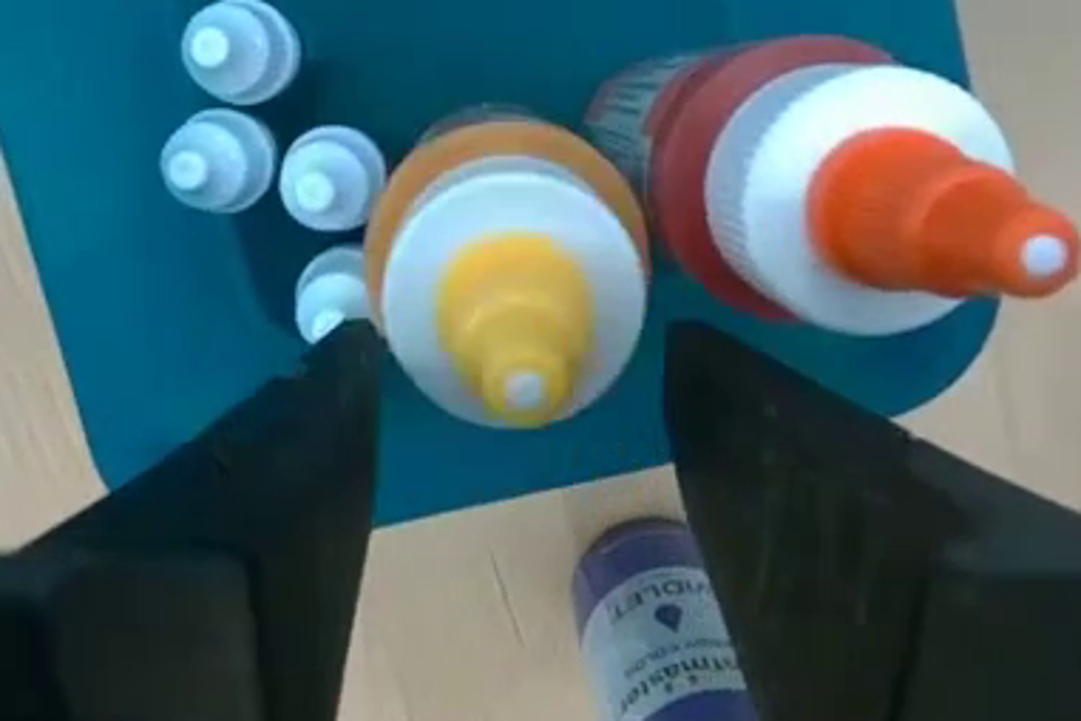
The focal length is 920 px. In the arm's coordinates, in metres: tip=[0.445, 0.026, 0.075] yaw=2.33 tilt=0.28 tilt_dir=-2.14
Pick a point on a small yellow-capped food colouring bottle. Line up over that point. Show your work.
Small yellow-capped food colouring bottle: at (506, 296)
Spot straight below the gripper: (526, 386)
Error right in the image ~ -0.003 m
Error up in the image ~ 0.015 m
Image right, in the arm's axes = (cos(yaw), sin(yaw)) = (cos(2.33), sin(2.33)) = (-0.688, 0.725)
Image up, in the arm's axes = (-sin(yaw), cos(yaw)) = (-0.725, -0.688)
Move = error right * image right + error up * image up = -0.003 * (-0.688, 0.725) + 0.015 * (-0.725, -0.688) = (-0.009, -0.012) m
New position = tip + move = (0.445, 0.026) + (-0.009, -0.012) = (0.436, 0.014) m
Length of the move = sqrt((-0.009)**2 + (-0.012)**2) = 0.015 m
Lined up to begin with (within 0.02 m)? 0.015 < 0.02, so yes
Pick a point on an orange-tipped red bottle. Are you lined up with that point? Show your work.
Orange-tipped red bottle: at (835, 205)
Spot straight below the gripper: (526, 386)
Error right in the image ~ 0.027 m
Error up in the image ~ 0.023 m
Image right, in the arm's axes = (cos(yaw), sin(yaw)) = (cos(2.33), sin(2.33)) = (-0.688, 0.725)
Image up, in the arm's axes = (-sin(yaw), cos(yaw)) = (-0.725, -0.688)
Move = error right * image right + error up * image up = 0.027 * (-0.688, 0.725) + 0.023 * (-0.725, -0.688) = (-0.035, 0.004) m
New position = tip + move = (0.445, 0.026) + (-0.035, 0.004) = (0.410, 0.030) m
Length of the move = sqrt((-0.035)**2 + 0.004**2) = 0.035 m
Lined up (within 0.02 m)? 0.035 >= 0.02, so no
